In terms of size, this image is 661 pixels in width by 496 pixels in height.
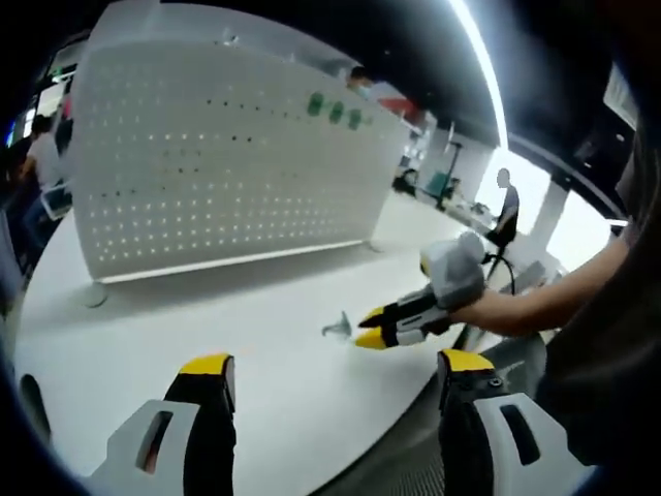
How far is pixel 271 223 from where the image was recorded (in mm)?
410

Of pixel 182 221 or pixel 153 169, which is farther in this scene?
pixel 182 221

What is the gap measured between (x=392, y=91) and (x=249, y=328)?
4.474 m

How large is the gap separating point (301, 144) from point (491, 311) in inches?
15.14

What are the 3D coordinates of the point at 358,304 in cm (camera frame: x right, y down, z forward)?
(4.8, 9.7, 40.4)

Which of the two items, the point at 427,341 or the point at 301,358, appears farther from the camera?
the point at 427,341

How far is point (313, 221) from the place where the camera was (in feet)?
1.575

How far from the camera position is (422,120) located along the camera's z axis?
3.942 m

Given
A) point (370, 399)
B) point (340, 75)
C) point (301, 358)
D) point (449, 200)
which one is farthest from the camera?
point (449, 200)

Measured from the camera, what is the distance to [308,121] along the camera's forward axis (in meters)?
0.333

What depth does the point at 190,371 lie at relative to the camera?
0.073m

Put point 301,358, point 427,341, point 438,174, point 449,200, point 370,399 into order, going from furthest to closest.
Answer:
point 449,200, point 438,174, point 427,341, point 301,358, point 370,399

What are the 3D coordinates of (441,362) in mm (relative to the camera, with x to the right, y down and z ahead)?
(57, 58, 96)

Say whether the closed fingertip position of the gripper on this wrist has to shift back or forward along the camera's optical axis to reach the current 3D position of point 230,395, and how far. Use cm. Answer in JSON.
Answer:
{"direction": "back", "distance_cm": 4.7}

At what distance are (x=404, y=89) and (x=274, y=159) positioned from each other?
169.94 inches

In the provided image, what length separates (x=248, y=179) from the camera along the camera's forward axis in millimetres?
328

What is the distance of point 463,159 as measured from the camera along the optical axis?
4.088 meters

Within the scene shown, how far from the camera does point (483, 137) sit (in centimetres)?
366.3

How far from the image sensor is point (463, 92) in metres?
2.484

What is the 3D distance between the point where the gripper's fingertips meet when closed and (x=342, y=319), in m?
0.239

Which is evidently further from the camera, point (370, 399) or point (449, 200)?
point (449, 200)

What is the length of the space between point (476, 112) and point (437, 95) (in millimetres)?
844

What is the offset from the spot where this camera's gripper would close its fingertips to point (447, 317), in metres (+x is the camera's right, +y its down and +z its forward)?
(0.132, 0.023, 0.092)

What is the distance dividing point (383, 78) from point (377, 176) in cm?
389.7

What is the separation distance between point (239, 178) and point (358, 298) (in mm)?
308

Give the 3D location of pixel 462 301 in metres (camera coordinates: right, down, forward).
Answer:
(0.144, 0.054, 0.212)

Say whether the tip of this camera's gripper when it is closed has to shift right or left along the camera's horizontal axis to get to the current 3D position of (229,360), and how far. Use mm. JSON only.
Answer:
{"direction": "left", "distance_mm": 50}
